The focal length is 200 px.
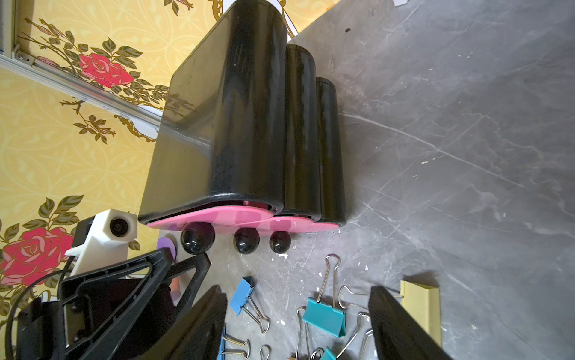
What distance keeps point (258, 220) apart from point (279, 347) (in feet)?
0.643

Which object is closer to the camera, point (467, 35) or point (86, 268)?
point (86, 268)

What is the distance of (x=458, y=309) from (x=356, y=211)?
12.8 cm

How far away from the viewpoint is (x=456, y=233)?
0.652 ft

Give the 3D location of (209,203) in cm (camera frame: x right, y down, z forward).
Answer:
(-6.6, 1.7, 16.0)

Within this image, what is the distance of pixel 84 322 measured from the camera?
0.495ft

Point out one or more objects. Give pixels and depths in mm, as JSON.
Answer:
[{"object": "teal clip", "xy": [325, 316], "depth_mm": 242}]

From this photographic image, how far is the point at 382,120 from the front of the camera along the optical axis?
10.83 inches

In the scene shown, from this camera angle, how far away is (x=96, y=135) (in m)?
0.611

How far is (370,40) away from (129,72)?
2.089 feet

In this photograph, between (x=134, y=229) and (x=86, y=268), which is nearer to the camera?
(x=86, y=268)

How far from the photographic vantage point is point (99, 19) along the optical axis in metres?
0.440

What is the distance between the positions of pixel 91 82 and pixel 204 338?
828 mm

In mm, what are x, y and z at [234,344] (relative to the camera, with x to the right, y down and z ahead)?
(-97, 252, 333)

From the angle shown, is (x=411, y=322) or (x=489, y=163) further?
(x=489, y=163)

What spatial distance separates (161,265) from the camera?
0.538ft

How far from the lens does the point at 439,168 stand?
0.221 meters

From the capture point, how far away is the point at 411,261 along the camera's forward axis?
21.6cm
